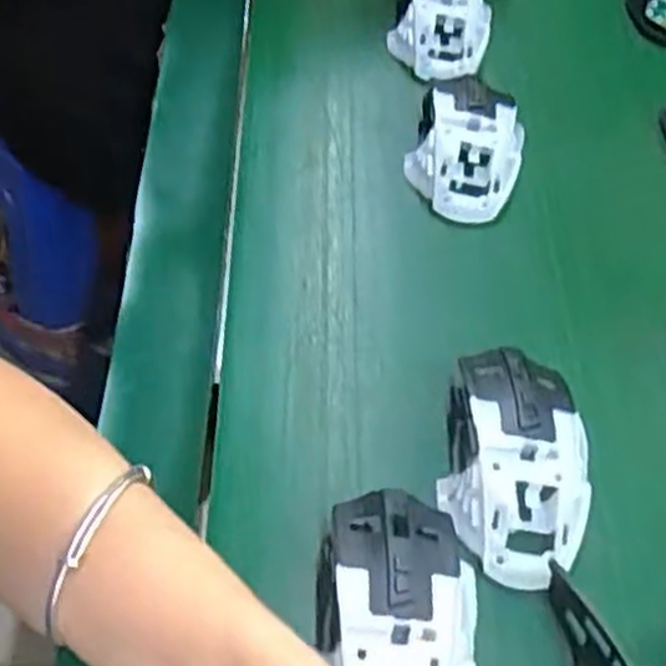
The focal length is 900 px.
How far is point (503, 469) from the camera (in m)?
0.408
